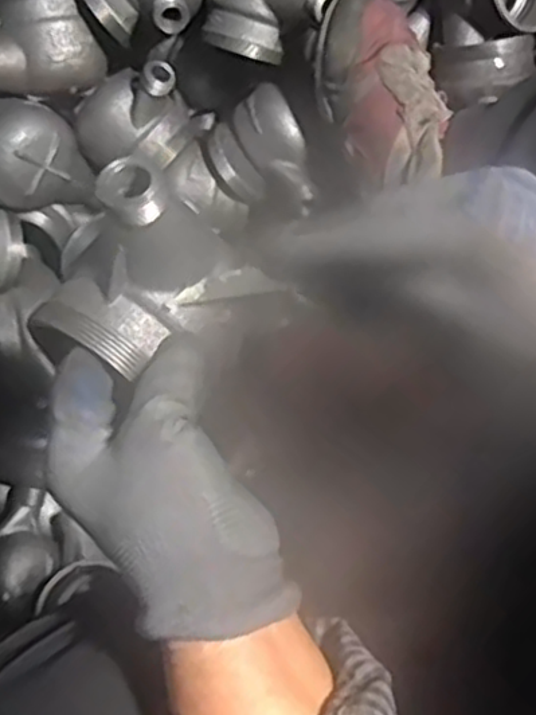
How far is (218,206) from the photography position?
656mm

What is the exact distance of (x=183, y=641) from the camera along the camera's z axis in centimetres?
30.3

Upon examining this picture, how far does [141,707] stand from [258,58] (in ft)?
1.458

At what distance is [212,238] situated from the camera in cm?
37.5

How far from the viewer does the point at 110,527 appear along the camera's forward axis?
12.50 inches

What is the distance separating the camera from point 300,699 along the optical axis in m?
0.312

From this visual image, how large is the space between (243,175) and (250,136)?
31 millimetres

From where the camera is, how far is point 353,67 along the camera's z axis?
544 mm

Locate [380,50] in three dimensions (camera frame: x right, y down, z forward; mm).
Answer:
(76, -207, 545)

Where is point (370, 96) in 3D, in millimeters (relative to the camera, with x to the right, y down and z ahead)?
(68, -176, 546)

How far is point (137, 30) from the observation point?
617 mm

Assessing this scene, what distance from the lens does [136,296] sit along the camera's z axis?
1.153ft

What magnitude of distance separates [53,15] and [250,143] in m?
0.173

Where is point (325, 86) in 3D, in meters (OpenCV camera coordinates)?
(0.040, -0.187, 0.559)

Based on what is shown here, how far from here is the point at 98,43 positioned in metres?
0.632
